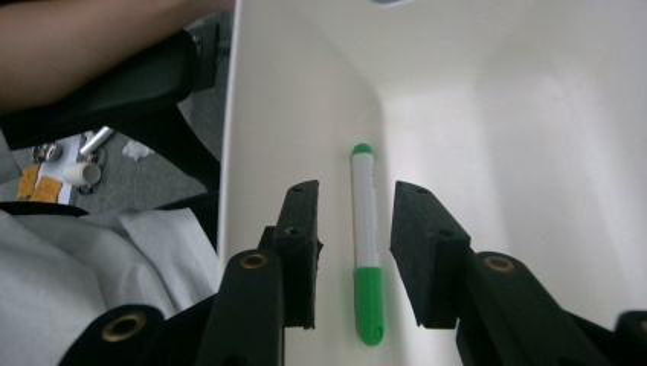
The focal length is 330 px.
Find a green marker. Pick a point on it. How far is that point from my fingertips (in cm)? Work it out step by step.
Where the fingertips would meet: pixel (349, 208), depth ≈ 11.2 cm
Green marker: pixel (365, 235), depth ≈ 21.9 cm
Forward = object depth - fingertip depth = 21.9 - 11.2 = 10.7 cm
Right of the fingertips ≈ 1.9 cm
Down from the fingertips ≈ 2.6 cm
Straight-line distance = √(forward² + right² + down²) = √(10.7² + 1.9² + 2.6²) = 11.2 cm
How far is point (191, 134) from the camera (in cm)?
45.3
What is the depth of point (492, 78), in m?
0.23
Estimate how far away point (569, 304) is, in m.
0.18
